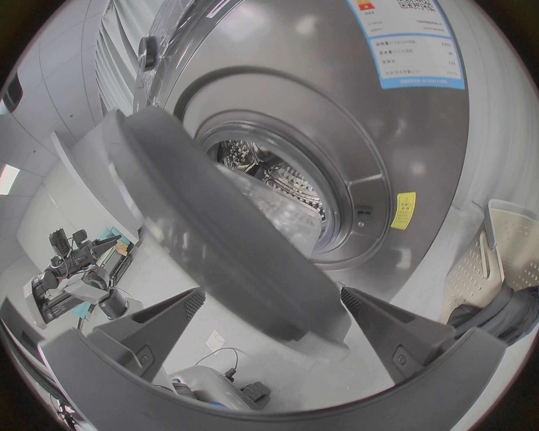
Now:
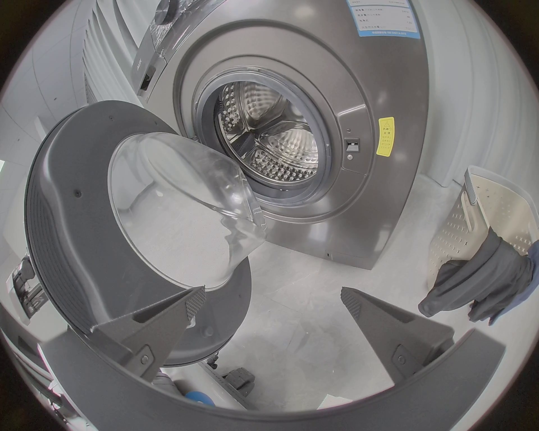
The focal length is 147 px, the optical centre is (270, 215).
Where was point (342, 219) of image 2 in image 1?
[353, 272]
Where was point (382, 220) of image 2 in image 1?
[394, 275]
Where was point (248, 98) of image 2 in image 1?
hidden
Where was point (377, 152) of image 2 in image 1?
[392, 225]
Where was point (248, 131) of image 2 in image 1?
[258, 164]
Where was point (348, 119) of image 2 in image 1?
[361, 189]
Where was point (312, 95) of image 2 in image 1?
[318, 160]
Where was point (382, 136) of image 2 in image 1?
[399, 211]
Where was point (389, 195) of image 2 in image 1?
[402, 258]
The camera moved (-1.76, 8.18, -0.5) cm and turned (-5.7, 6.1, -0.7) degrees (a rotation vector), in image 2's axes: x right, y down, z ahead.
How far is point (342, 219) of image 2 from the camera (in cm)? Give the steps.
Match in image 1: (353, 272)
Lens distortion: too large to triangulate
Depth ≈ 30.3 cm
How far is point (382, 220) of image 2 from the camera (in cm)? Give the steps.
Match in image 1: (394, 275)
Lens distortion: too large to triangulate
Depth ≈ 24.4 cm
